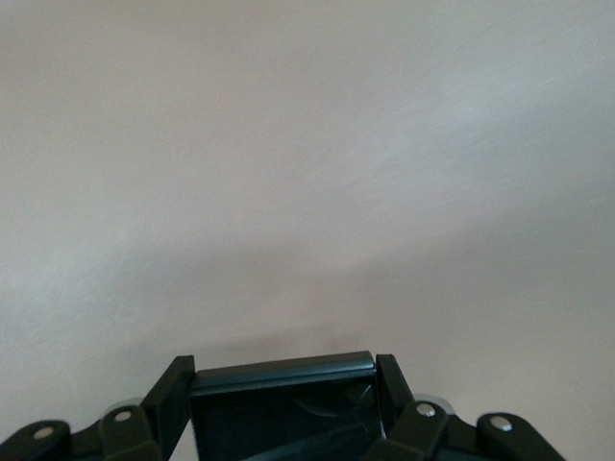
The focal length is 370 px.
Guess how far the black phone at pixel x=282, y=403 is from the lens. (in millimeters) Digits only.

145

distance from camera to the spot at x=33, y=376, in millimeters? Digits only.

248

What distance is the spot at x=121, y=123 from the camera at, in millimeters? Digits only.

237

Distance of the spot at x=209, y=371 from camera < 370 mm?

Yes.

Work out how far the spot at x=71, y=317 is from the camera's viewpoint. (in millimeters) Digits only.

245

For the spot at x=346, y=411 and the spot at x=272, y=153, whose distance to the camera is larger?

spot at x=272, y=153

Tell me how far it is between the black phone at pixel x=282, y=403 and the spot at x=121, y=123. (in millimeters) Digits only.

199

